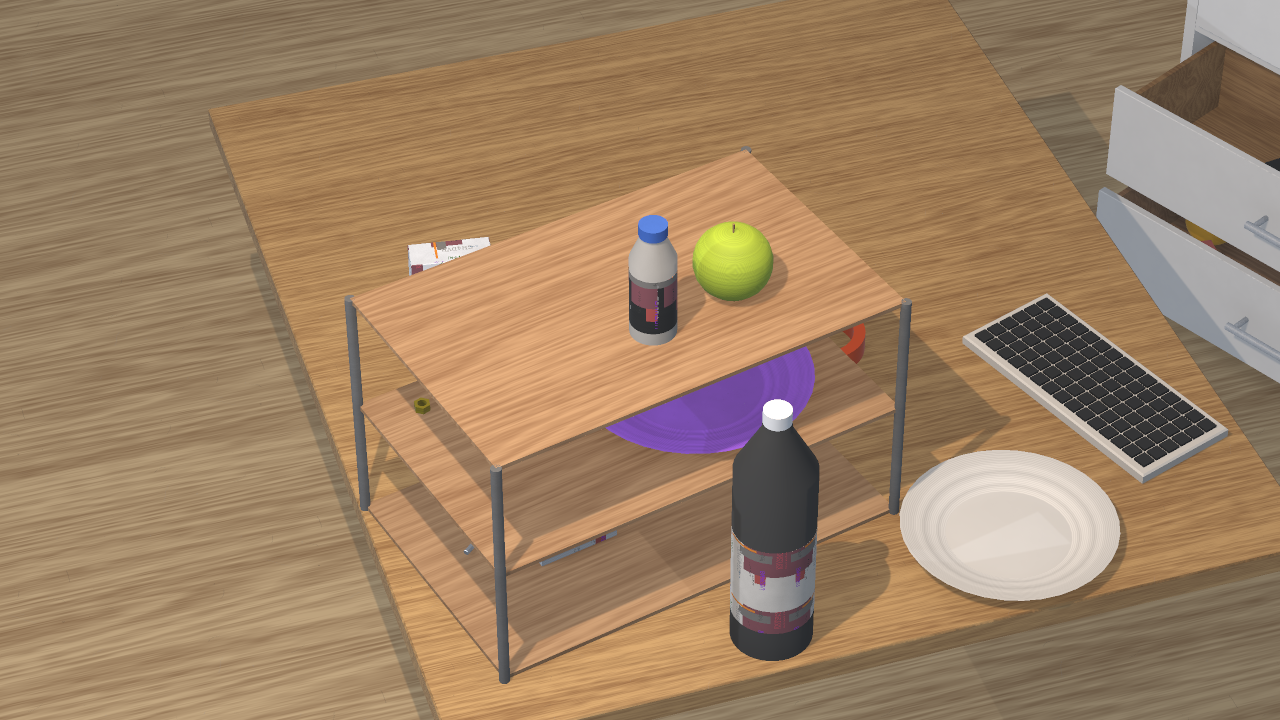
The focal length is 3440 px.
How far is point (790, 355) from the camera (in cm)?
370.4
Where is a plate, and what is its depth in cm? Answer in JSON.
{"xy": [1009, 525], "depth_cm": 373.6}
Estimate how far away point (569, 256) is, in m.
3.63
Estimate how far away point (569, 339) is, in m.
3.52
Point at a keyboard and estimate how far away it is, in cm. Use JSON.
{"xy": [1095, 388], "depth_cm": 388.8}
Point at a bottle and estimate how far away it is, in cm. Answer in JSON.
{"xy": [773, 539], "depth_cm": 347.4}
